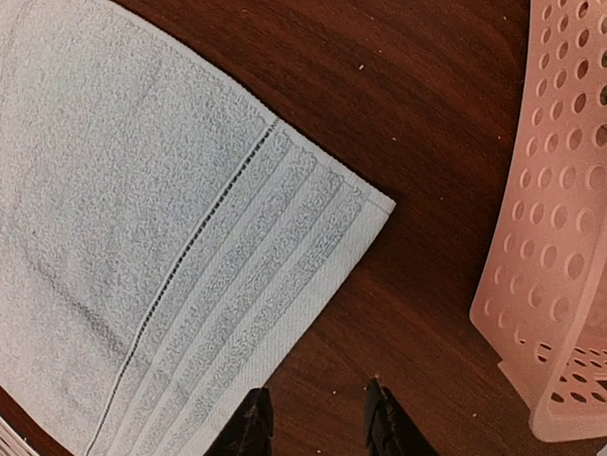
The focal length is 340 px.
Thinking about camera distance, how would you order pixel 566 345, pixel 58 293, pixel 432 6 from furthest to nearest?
pixel 58 293 → pixel 432 6 → pixel 566 345

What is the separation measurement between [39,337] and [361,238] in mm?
226

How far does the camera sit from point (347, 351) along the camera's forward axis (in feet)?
0.541

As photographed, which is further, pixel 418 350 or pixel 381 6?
pixel 418 350

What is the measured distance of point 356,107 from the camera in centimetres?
14.8

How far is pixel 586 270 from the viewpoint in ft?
0.248

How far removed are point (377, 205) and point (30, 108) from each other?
0.217m

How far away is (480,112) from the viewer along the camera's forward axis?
0.144 meters

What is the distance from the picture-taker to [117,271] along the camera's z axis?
165 mm

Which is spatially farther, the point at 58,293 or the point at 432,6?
the point at 58,293

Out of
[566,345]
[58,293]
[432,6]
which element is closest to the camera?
[566,345]

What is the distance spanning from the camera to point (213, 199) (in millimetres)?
157

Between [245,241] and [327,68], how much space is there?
0.092 meters

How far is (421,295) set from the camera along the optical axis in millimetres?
158

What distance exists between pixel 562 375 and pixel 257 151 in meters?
0.175

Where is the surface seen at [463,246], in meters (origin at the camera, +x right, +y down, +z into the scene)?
(0.079, 0.010, 0.154)

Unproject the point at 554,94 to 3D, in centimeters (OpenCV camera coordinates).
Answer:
(10.6, -5.6, 10.6)

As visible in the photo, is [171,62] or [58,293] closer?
[171,62]

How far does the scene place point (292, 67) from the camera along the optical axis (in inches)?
5.81

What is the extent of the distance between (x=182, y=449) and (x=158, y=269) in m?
0.126

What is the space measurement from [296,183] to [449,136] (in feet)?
0.254

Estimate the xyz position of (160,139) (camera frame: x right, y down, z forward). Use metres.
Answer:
(-0.072, -0.044, 0.155)

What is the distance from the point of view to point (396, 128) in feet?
0.487
